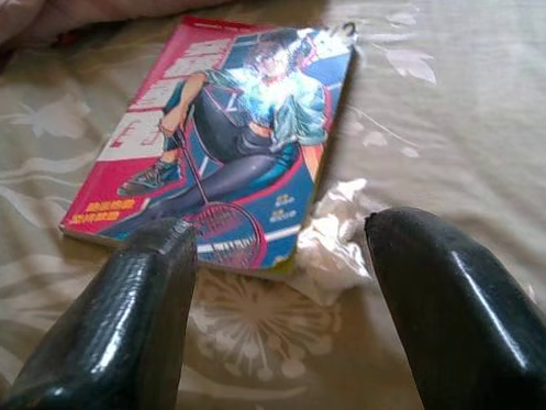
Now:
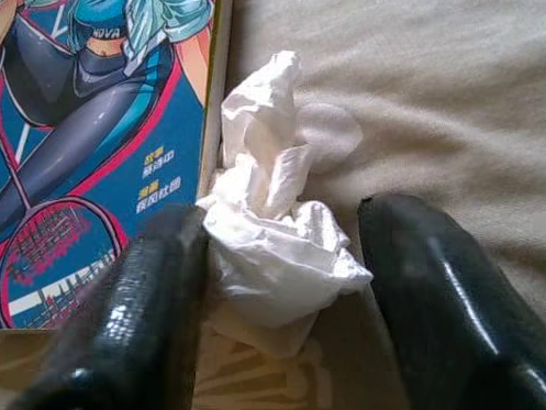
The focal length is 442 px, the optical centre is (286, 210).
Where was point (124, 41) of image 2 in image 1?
[271, 131]
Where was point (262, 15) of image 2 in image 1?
[345, 146]
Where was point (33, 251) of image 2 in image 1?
[208, 224]
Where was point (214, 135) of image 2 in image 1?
[316, 202]
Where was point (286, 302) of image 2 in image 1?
[332, 282]
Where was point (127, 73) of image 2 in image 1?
[272, 150]
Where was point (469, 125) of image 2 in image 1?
hidden
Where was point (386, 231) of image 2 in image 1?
on the gripper
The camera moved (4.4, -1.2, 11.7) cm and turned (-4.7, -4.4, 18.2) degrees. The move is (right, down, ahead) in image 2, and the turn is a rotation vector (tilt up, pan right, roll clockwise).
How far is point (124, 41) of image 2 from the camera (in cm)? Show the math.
Same point in image 1: (271, 131)
Lens distortion: small
Corrected for the turn = (271, 131) rotated by (4.7, 4.4, -18.2) degrees = (274, 97)
Parallax in x = 274 - 124 = 150 px
Pixels from centre = 274 - 286 = -12 px
Depth = (focal length · move right - pixels from centre · move ahead) / parallax = (442 · 4.4 - (-12) · 11.7) / 150 = (1944.8 - (-140.4)) / 150 = 2085.2 / 150 = 13.9 cm
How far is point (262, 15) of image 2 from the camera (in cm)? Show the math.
Same point in image 1: (345, 146)
Lens distortion: small
Corrected for the turn = (345, 146) rotated by (4.7, 4.4, -18.2) degrees = (351, 87)
Parallax in x = 351 - 262 = 89 px
Pixels from centre = 351 - 286 = 65 px
Depth = (focal length · move right - pixels from centre · move ahead) / parallax = (442 · 4.4 - 65 · 11.7) / 89 = (1944.8 - 760.5) / 89 = 1184.3 / 89 = 13.3 cm
